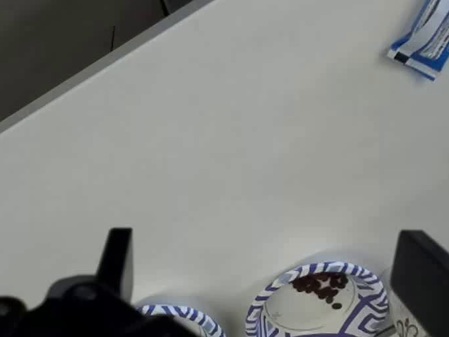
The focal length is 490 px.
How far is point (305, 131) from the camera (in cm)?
43.6
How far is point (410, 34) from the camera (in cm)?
39.0
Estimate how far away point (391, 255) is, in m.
0.516
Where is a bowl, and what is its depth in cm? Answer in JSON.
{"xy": [313, 317], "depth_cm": 55.3}
